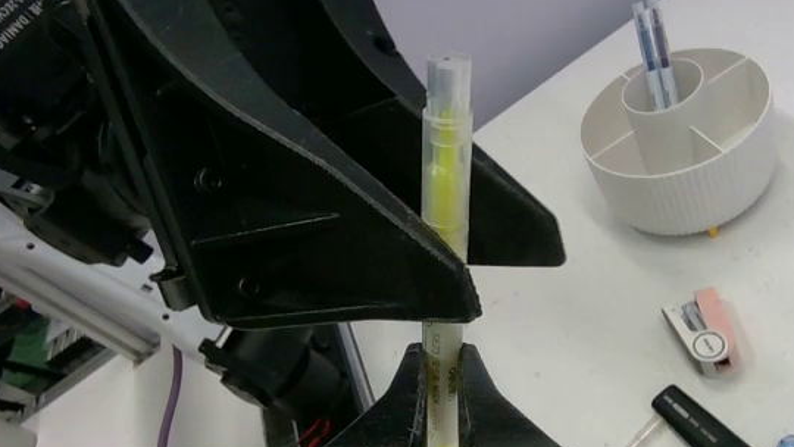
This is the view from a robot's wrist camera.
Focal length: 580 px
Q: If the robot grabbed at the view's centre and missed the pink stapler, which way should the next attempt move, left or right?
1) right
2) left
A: 1) right
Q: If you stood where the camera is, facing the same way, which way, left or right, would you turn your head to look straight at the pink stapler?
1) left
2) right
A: 2) right
